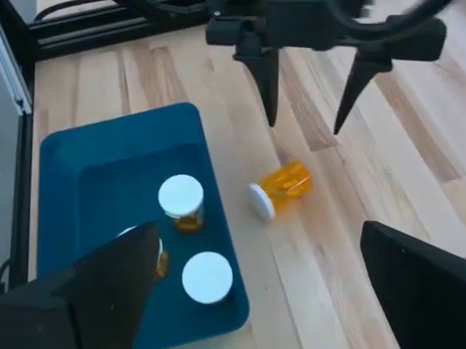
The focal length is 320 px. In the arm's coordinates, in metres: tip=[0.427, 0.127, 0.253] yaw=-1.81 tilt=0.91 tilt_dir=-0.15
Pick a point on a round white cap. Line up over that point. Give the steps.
Round white cap: pixel (207, 273)
Where the gripper would land: (265, 327)
Offset right in the image ≈ -0.049 m
Offset up in the image ≈ 0.035 m
Image right, in the arm's axes = (cos(yaw), sin(yaw)) = (cos(-1.81), sin(-1.81)) = (-0.237, -0.972)
Image up, in the arm's axes = (-sin(yaw), cos(yaw)) = (0.972, -0.237)
Move = offset right × image right + offset up × image up = -0.049 × (-0.237, -0.972) + 0.035 × (0.972, -0.237) = (0.046, 0.039) m
Target = tip + move = (0.427, 0.127) + (0.046, 0.039) = (0.473, 0.166) m
Length of the move = √(0.046² + 0.039²) = 0.060 m
Lined up before moving (within 0.02 m)? 0.060 ≥ 0.02, so no
